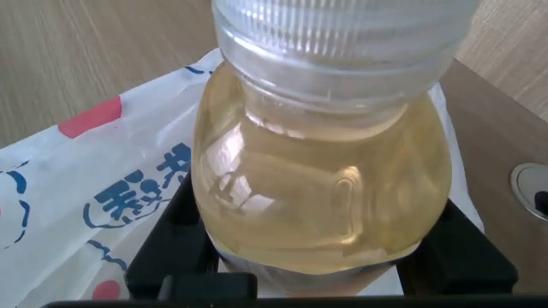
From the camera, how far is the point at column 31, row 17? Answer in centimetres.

Roughly 35.2 cm

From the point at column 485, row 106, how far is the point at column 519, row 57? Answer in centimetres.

Roughly 5.4 cm

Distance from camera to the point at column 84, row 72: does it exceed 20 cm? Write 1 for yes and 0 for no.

1

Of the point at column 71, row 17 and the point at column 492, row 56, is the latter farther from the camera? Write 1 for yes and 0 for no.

0

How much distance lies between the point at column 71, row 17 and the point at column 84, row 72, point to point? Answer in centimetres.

Roughly 11.4 cm

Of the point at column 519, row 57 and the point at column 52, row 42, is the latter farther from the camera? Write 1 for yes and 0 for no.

1

